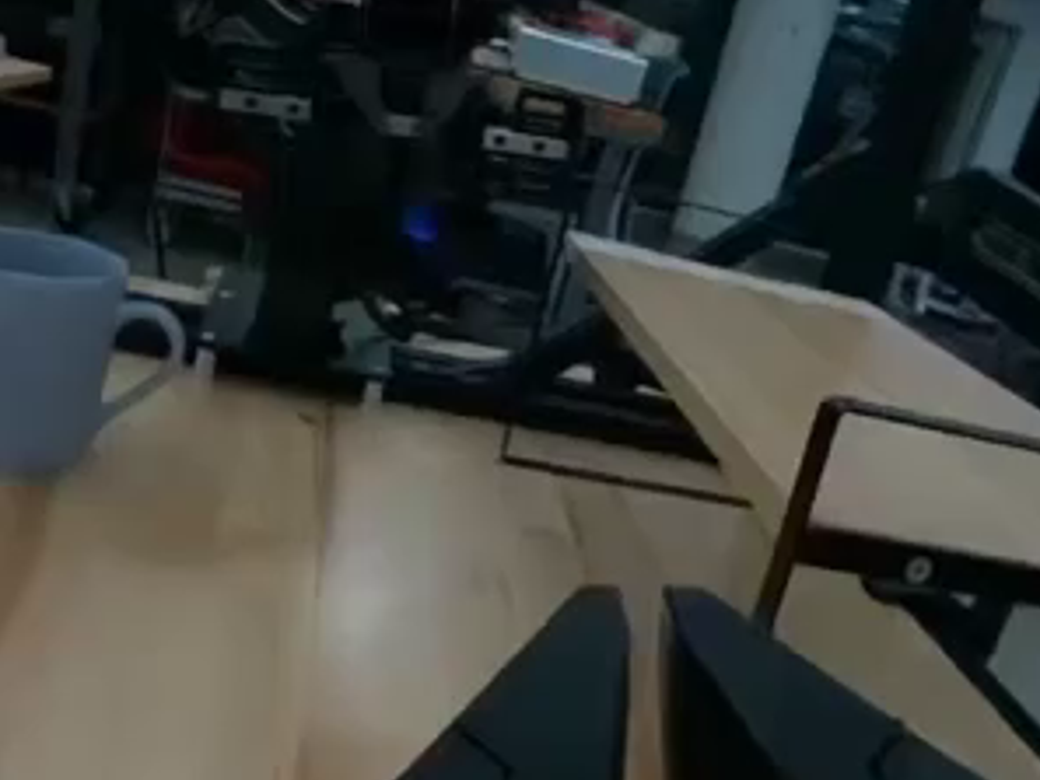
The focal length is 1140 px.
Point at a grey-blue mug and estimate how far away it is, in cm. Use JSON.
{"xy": [19, 344], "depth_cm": 50.5}
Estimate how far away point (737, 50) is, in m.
4.403
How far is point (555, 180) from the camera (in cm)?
59.9
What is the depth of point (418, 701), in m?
0.451
